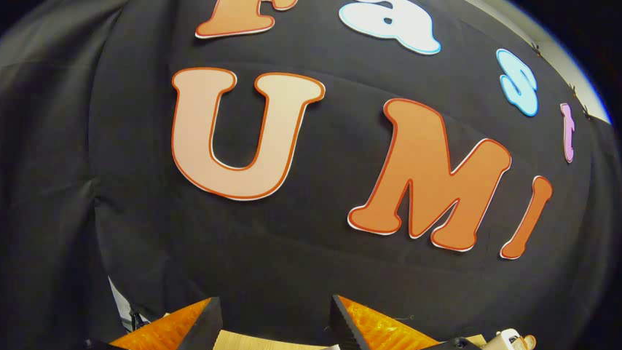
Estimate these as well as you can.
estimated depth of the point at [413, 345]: 7 centimeters
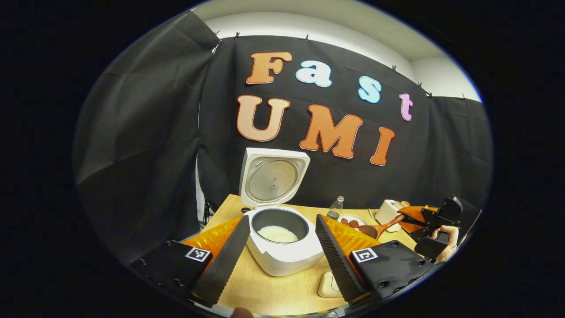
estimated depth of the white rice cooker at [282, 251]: 27 centimeters
